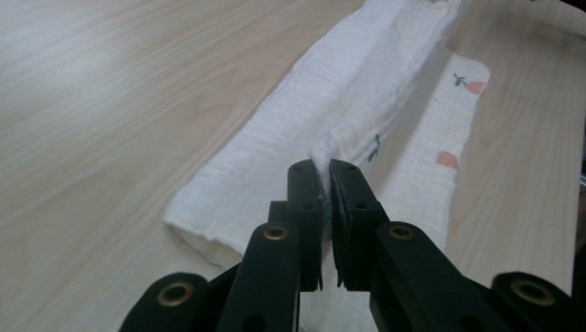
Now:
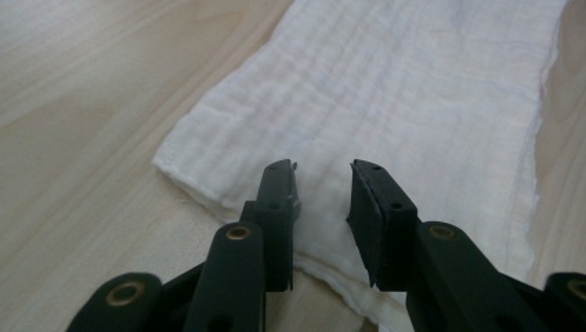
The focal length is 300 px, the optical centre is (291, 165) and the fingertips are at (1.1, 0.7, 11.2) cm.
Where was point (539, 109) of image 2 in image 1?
[455, 175]
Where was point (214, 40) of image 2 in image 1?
[211, 125]
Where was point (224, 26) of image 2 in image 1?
[218, 115]
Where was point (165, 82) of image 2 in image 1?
[173, 158]
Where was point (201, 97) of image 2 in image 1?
[198, 169]
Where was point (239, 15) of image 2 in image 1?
[230, 107]
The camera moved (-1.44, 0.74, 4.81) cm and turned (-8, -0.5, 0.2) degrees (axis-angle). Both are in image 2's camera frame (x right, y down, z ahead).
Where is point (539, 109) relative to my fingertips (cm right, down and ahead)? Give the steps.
In image 1: (455, 175)
Lens distortion: small
Corrected for the turn = (455, 175) rotated by (8, 0.5, -0.2) degrees = (459, 132)
Shift in x = 459 - 539 = -80 px
Pixels from centre = 459 - 291 = 168 px
Depth = (focal length * move right - pixels from centre * move ahead) / shift = (300 * (-1.44) - 168 * 4.81) / (-80) = (-432 - 808.08) / (-80) = -1240.08 / (-80) = 15.5 cm
Right of the camera ~ 13.0 cm
Down from the camera ~ -2.9 cm
From the fingertips = (right, down, depth) - fingertips = (13.0, -2.9, 15.5) - (1.1, 0.7, 11.2) = (11.9, -3.6, 4.3) cm
Between the fingers? no
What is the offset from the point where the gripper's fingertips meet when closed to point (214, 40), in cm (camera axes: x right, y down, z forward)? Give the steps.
In image 1: (211, 125)
Lens distortion: small
Corrected for the turn = (211, 125) rotated by (8, 0.5, -0.2) degrees = (211, 82)
Shift in y = 82 - 40 = 42 px
Pixels from centre = 82 - 165 = -83 px
Depth = (focal length * move down - pixels from centre * move ahead) / shift = (300 * 0.74 - (-83) * 4.81) / 42 = (222 - (-399.23)) / 42 = 621.23 / 42 = 14.8 cm
Right of the camera = (x - centre x) * depth / focal length = (214 - 291) * 14.8 / 300 = -3.8 cm
Down from the camera = (y - centre y) * depth / focal length = (40 - 165) * 14.8 / 300 = -6.2 cm
From the fingertips = (right, down, depth) - fingertips = (-3.8, -6.2, 14.8) - (1.1, 0.7, 11.2) = (-4.9, -6.9, 3.6) cm
Between the fingers? no
